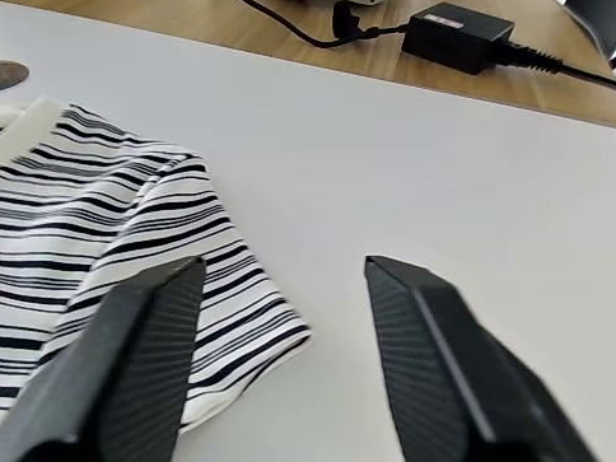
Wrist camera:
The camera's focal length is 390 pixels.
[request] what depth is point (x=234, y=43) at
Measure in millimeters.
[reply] Depth: 357 mm.
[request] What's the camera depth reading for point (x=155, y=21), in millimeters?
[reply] The camera is 370 mm from point (x=155, y=21).
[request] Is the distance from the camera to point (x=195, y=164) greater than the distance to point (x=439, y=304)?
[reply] Yes
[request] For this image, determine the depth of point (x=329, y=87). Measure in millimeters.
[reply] Roughly 318 mm from the viewpoint.
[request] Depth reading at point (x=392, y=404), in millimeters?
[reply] 82 mm, roughly.
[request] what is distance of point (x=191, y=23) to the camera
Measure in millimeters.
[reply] The depth is 378 mm.
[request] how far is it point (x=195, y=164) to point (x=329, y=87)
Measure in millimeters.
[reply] About 155 mm.
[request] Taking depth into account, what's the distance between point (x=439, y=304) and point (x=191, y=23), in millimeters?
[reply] Around 399 mm, point to point.
